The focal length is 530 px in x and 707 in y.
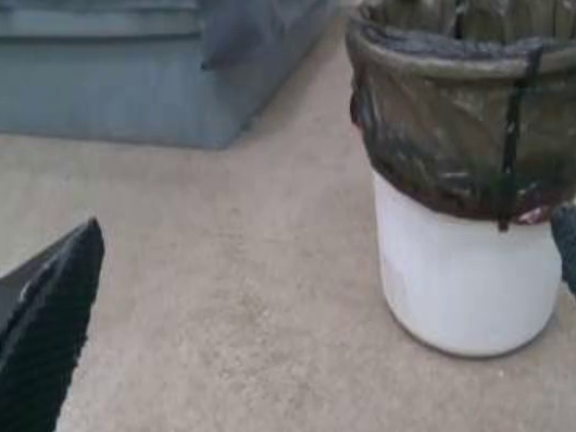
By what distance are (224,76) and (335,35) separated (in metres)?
0.566

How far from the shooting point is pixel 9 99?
3.611 feet

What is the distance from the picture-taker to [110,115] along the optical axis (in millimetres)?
1019

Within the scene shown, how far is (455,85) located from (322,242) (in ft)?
1.008

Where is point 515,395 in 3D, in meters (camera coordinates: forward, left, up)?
(0.488, -0.208, -0.123)

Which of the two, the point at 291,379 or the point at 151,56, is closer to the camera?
the point at 291,379

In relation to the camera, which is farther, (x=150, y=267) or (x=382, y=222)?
(x=150, y=267)

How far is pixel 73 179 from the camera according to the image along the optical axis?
3.078 feet

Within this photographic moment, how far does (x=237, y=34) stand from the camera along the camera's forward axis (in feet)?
2.789

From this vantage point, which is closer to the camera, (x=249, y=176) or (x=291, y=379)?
(x=291, y=379)

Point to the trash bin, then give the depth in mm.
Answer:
[472, 167], 457 mm

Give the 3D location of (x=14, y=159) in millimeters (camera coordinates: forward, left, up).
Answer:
(1036, 540, 84)

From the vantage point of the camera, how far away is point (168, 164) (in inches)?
37.13

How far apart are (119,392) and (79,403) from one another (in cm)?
4.0

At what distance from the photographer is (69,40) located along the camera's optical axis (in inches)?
38.28

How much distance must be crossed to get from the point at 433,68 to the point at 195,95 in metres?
0.568

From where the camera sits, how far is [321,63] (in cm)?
125.2

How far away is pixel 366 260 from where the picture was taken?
67.0 cm
